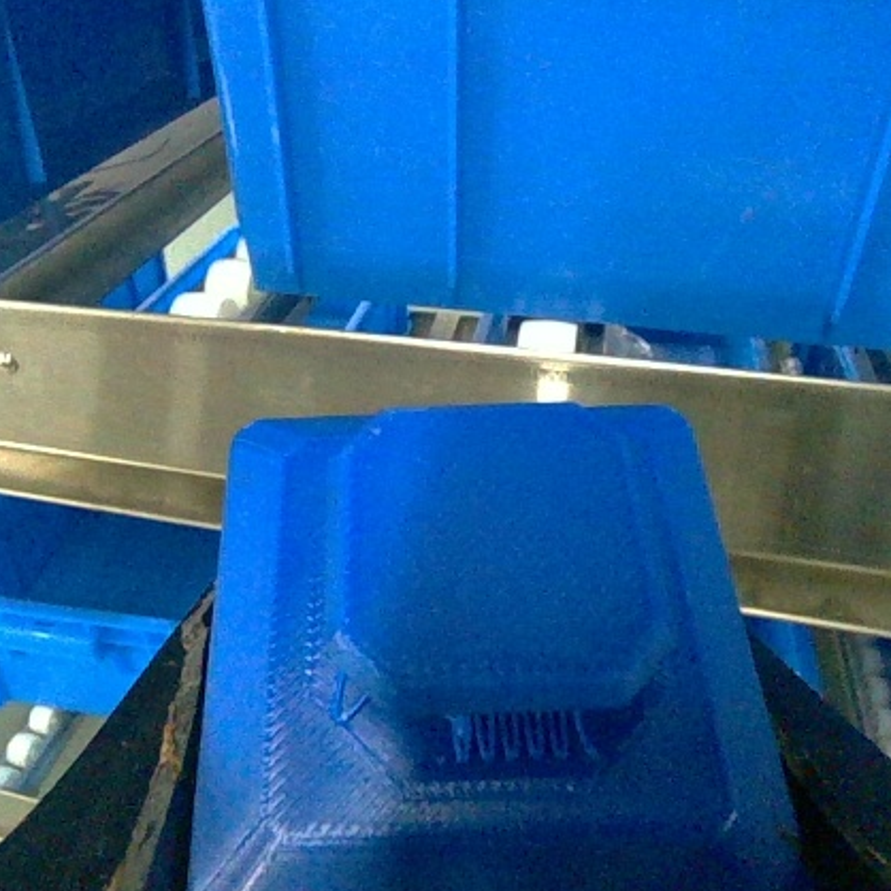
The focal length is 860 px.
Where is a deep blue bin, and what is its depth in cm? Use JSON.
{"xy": [482, 691], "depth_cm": 6.3}
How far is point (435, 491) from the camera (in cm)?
7.4
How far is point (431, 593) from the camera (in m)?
0.07
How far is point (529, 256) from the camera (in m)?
0.32
